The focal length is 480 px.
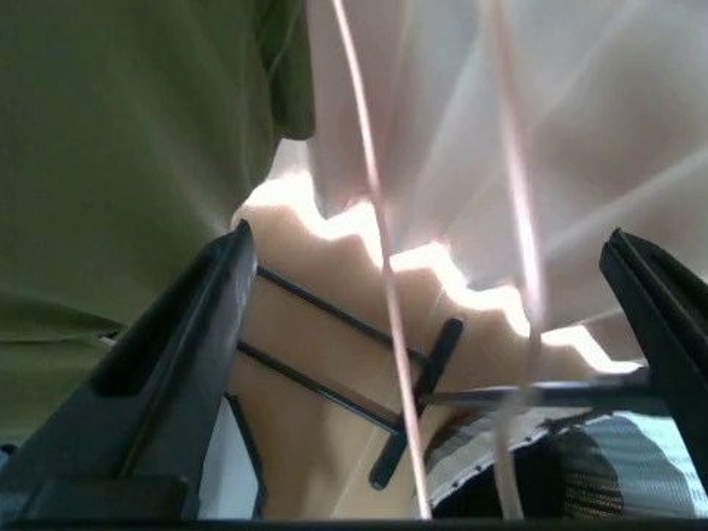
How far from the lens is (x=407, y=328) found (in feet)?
3.335

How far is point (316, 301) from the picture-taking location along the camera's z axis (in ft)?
3.318

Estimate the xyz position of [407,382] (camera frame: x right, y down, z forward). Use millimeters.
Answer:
(112, 245, 995)

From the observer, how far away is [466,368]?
3.295ft

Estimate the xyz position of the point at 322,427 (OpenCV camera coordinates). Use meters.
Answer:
(-0.064, 0.326, 0.973)

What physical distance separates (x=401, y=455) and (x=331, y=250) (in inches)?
17.65

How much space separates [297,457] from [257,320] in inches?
11.18

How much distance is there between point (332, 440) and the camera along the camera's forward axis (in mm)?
970

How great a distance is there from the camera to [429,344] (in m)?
1.011

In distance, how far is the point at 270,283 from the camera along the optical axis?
101.1 cm

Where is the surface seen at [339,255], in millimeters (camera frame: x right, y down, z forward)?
(-30, -20, 1029)

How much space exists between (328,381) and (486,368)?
335 mm

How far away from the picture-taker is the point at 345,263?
102.7cm

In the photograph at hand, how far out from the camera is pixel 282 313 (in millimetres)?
1003

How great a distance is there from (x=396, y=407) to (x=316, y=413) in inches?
6.41

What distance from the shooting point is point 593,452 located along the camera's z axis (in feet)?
2.947

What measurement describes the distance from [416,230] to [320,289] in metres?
0.235
